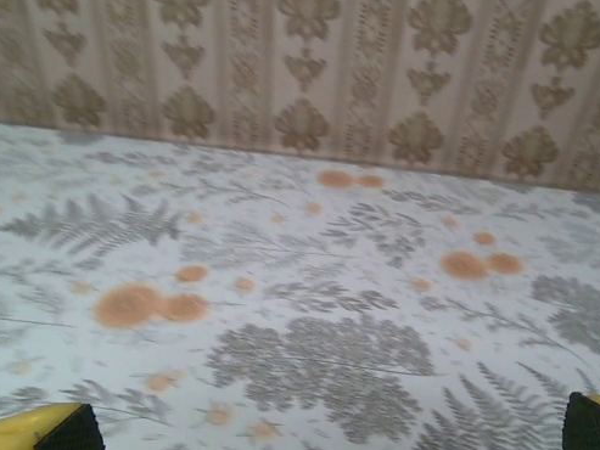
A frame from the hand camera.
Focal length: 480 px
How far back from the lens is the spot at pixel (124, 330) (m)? ~0.341 m
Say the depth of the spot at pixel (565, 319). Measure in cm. ~36.8 cm
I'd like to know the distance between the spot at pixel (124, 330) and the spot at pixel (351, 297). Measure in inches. ~6.7 in
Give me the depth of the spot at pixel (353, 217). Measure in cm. ~47.5 cm
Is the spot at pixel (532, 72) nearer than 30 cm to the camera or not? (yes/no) No
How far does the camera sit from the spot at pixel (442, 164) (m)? ~0.594 m
